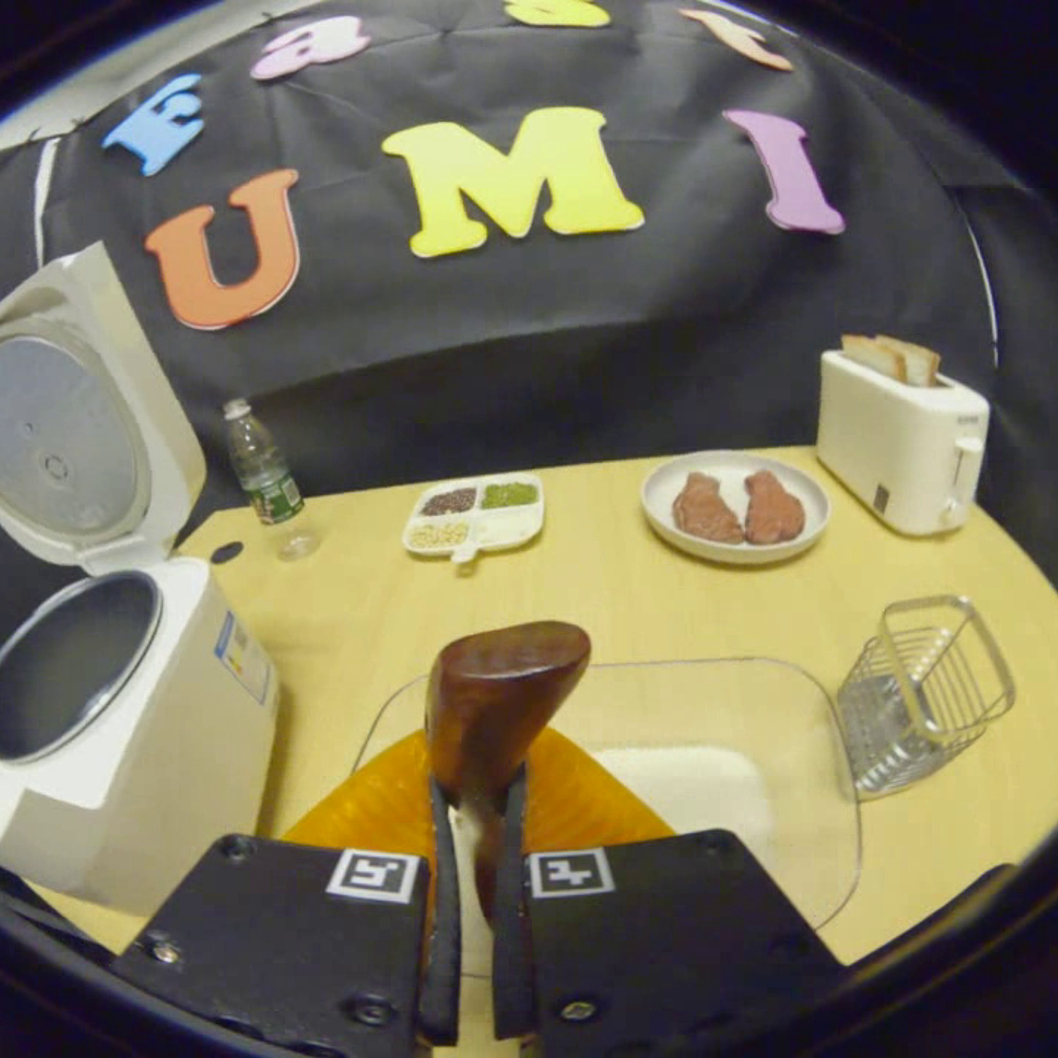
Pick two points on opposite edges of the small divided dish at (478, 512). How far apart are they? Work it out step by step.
Physical size ≈ 16.5 cm
Edge pixels: (405, 528), (544, 510)
Apparent size = √((544 - 405)² + (528 - 510)²) = 140 px
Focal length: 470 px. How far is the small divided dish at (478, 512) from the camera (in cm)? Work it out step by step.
Distance from the camera = focal length · physical size / apparent size = 470 · 16.5 / 140 = 55.4 cm
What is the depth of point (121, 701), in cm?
17.4
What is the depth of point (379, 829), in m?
0.08
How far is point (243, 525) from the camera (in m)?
0.71
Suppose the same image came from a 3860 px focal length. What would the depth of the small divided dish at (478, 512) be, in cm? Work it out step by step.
Distance from the camera = focal length · physical size / apparent size = 3860 · 16.5 / 140 = 454.9 cm
